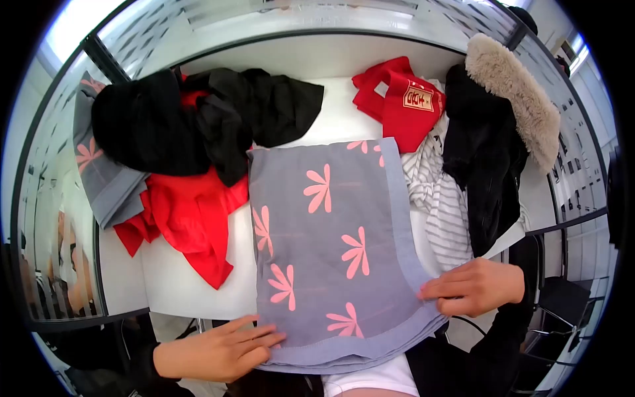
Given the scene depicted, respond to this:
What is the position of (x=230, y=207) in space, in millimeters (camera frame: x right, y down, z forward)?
(-144, 18, 338)

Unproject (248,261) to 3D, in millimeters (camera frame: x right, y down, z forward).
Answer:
(-109, 112, 325)

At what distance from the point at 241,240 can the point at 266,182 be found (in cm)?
11.0

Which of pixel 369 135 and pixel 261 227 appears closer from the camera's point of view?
pixel 261 227

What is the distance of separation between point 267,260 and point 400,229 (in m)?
0.230

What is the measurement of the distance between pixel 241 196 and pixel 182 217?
0.388ft

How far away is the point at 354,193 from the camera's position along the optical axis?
0.336 meters

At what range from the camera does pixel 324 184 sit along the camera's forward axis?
34.4cm

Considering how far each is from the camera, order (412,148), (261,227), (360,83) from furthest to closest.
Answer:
1. (360,83)
2. (412,148)
3. (261,227)

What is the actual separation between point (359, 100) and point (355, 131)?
8.1 cm

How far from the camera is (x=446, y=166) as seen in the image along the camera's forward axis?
1.098 ft

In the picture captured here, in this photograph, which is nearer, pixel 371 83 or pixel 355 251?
pixel 355 251

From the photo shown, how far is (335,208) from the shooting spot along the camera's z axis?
338mm

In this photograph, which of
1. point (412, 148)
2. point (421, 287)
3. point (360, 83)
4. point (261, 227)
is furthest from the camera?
point (360, 83)

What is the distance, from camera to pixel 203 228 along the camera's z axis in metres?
0.319

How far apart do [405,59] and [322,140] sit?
29.5 cm

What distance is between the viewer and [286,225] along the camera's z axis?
1.065 ft

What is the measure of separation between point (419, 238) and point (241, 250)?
12.70 inches

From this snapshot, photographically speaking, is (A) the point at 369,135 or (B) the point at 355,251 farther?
(A) the point at 369,135

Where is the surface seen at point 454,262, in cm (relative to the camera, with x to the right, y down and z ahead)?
(27.5, 12.7, 30.8)

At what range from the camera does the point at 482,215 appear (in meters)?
0.263

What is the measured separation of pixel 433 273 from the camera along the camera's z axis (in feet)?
1.046

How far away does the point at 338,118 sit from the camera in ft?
1.309
